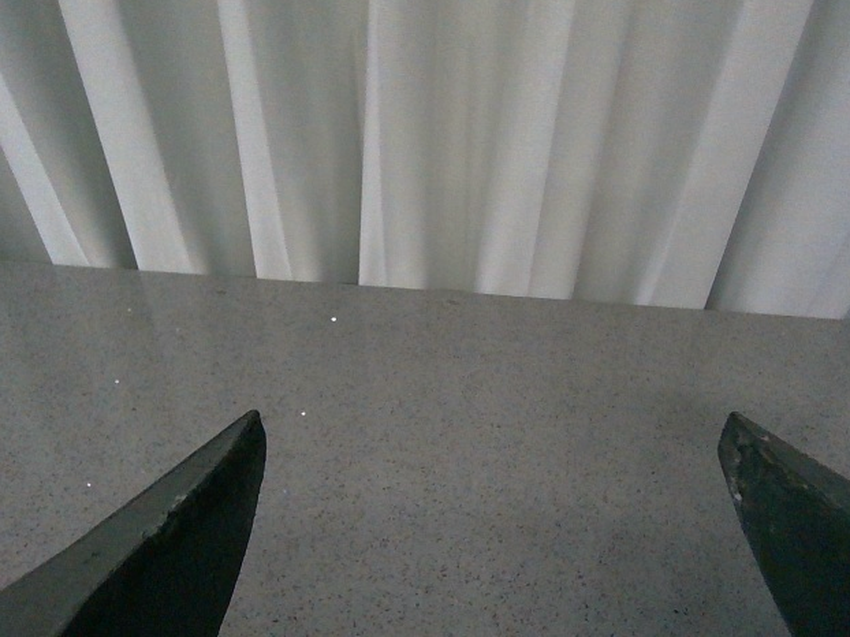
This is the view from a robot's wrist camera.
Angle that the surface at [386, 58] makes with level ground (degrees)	87°
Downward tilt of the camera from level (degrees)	32°
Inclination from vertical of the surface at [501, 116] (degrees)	2°
